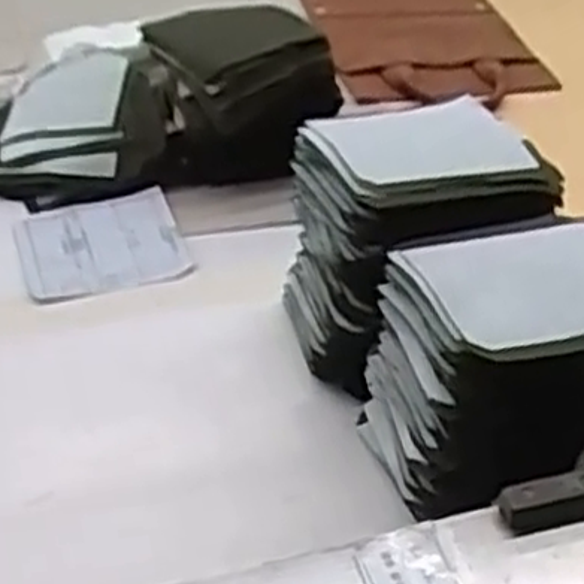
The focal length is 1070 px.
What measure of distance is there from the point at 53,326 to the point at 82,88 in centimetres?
29.7

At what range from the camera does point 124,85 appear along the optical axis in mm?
1024

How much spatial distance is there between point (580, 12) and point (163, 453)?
0.856 m

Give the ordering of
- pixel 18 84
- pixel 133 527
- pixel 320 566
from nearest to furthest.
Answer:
pixel 320 566 → pixel 133 527 → pixel 18 84

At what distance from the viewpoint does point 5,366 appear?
0.808 meters

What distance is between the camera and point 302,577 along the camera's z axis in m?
0.453

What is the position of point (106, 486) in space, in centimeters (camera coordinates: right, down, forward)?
(-12.5, 13.3, 74.1)

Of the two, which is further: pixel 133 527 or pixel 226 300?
pixel 226 300

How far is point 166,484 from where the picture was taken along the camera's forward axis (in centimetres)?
74.3

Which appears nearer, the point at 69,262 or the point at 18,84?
the point at 69,262

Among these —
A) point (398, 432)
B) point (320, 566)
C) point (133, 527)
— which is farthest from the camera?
point (133, 527)

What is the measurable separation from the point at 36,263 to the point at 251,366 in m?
0.213

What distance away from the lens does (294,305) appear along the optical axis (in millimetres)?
779

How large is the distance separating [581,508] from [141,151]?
58.7 cm

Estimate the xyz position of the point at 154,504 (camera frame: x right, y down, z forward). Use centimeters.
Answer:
(-9.3, 14.6, 74.2)

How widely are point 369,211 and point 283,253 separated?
0.732 feet

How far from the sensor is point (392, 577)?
18.00 inches

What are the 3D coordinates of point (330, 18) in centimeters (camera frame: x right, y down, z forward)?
(4.6, -30.8, 123.7)

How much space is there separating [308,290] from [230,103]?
0.225 m

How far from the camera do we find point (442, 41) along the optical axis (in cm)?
126.8

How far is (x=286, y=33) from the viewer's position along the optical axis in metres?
0.955

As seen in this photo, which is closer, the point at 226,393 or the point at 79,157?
the point at 226,393

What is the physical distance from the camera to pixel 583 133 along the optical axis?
1.227 metres
